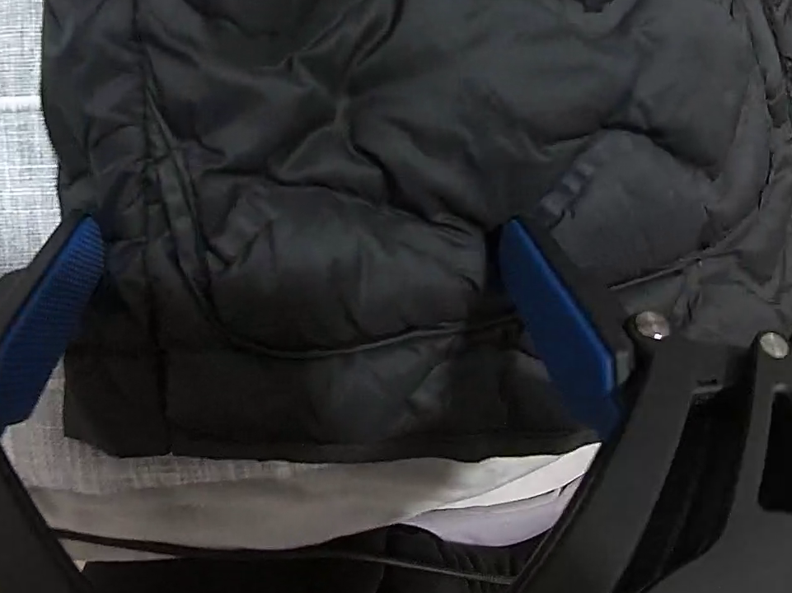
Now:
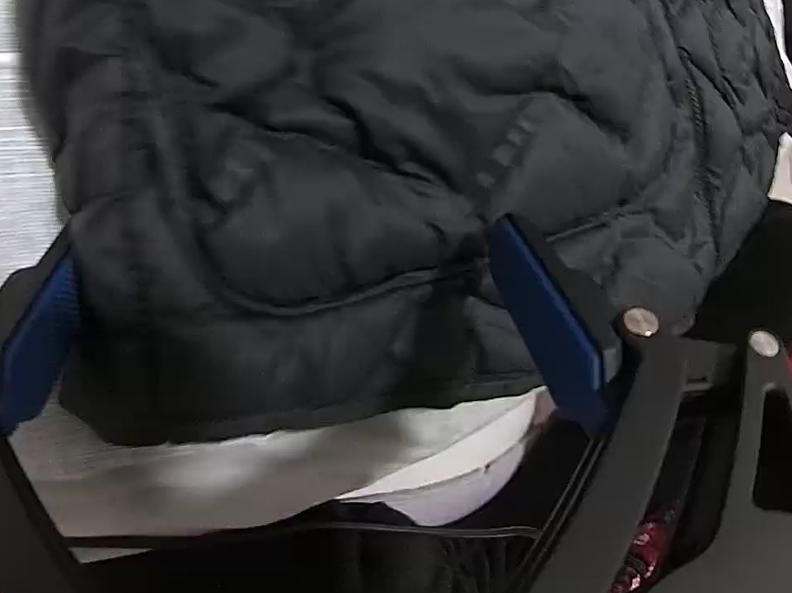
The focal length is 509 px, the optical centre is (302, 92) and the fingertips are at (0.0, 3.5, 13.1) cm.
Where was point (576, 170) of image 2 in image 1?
[642, 215]
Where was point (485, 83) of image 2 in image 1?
[540, 125]
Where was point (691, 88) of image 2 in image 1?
out of view
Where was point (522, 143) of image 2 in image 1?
[580, 189]
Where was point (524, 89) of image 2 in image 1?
[587, 128]
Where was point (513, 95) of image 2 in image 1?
[575, 136]
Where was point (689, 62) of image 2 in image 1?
out of view
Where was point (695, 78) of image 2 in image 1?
out of view
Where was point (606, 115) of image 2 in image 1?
[689, 150]
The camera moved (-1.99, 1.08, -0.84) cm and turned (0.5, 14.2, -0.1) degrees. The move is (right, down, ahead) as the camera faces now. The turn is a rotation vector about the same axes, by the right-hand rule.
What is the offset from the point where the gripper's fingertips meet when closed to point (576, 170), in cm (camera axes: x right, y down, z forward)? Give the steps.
Match in image 1: (642, 215)
Lens distortion: too large to triangulate
Depth ≈ 15.5 cm
Right of the camera ≈ 9.4 cm
Down from the camera ≈ 2.7 cm
Offset = (right, down, depth) − fingertips = (9.4, 2.7, 15.5) − (0.0, 3.5, 13.1) = (9.4, -0.8, 2.4) cm
Would closing now pinch that exact spot? no
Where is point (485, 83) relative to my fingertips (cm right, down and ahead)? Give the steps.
Match in image 1: (540, 125)
Lens distortion: too large to triangulate
Depth ≈ 14.4 cm
Right of the camera ≈ 5.4 cm
Down from the camera ≈ -0.3 cm
Offset = (right, down, depth) − fingertips = (5.4, -0.3, 14.4) − (0.0, 3.5, 13.1) = (5.4, -3.8, 1.3) cm
Would closing now pinch that exact spot? no
